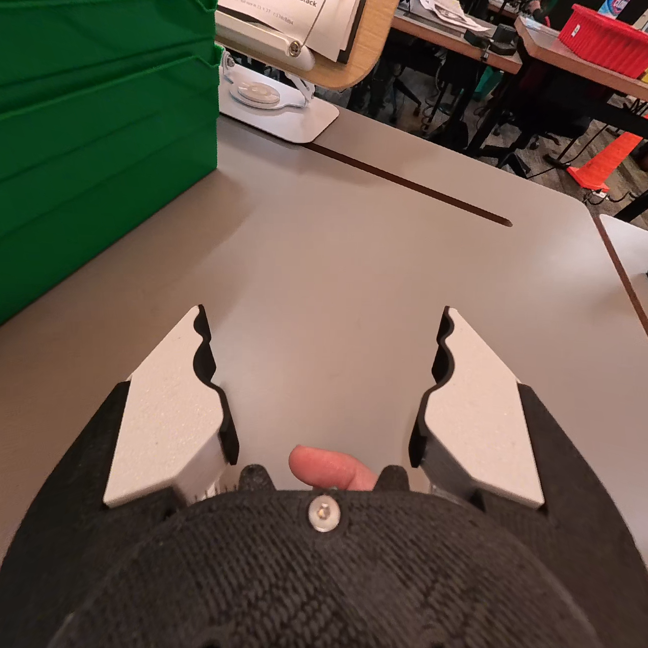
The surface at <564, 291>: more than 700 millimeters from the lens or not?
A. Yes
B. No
B
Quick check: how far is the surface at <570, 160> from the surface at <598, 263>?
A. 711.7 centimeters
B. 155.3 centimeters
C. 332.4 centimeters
C
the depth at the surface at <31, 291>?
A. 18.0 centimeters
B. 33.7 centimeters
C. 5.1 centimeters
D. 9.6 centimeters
A
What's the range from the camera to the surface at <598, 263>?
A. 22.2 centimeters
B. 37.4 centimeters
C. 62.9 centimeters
B
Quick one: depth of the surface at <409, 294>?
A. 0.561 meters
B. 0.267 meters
B
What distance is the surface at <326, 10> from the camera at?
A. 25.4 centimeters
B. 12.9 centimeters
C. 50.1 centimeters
A
